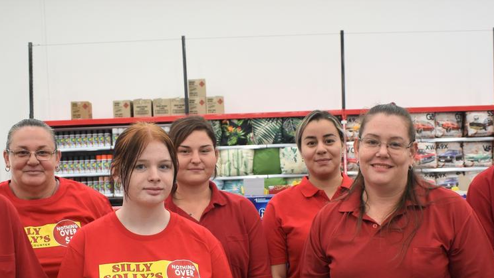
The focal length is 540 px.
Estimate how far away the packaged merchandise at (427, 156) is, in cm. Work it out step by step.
Opposite edges: (426, 141), (426, 168)
True span ≈ 31.9 cm
Apparent span = 168 - 141 = 27 px
Depth = focal length × true span / apparent span = 540 × 31.9 / 27 = 638.0 cm
